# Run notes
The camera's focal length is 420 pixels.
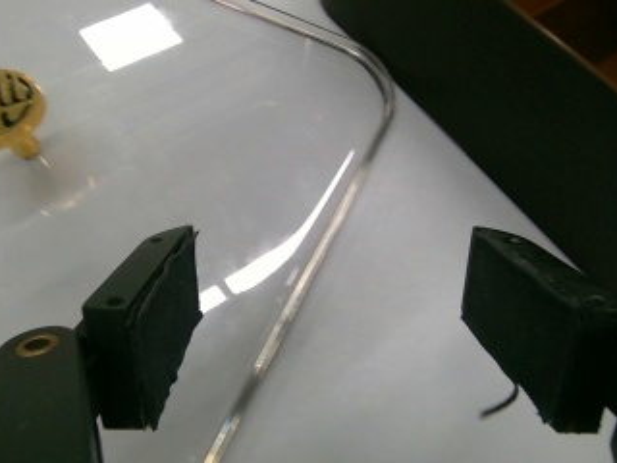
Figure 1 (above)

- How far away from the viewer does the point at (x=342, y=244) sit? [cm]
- Around 16.9 cm.
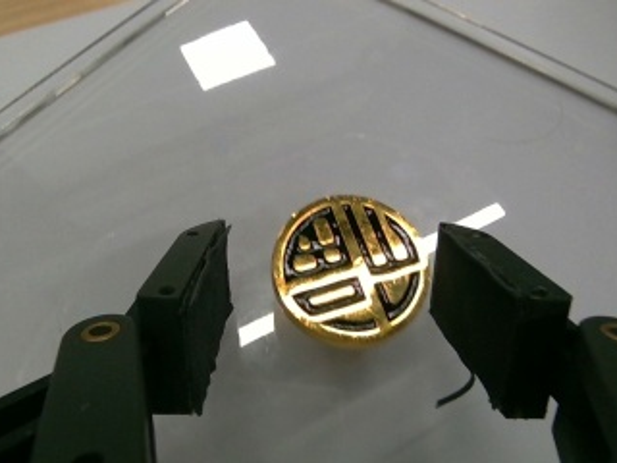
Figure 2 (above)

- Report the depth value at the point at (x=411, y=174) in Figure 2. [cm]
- Somewhere near 14.5 cm.
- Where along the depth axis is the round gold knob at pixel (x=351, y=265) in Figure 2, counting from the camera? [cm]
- I'd say 9.0 cm.
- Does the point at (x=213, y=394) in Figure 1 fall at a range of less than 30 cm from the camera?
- Yes
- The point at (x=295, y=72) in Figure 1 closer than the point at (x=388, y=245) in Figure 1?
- No
